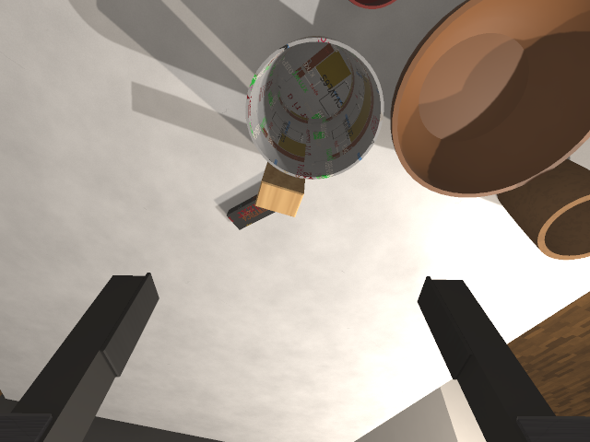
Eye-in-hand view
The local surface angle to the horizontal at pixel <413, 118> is 39°.
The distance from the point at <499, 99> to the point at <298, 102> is 5.6 in.
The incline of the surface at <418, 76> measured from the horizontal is 40°.
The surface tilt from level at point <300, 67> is 0°.
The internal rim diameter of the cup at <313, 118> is 2.4 in.
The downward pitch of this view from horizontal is 53°.
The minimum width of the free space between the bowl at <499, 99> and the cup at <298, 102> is 0.7 in.
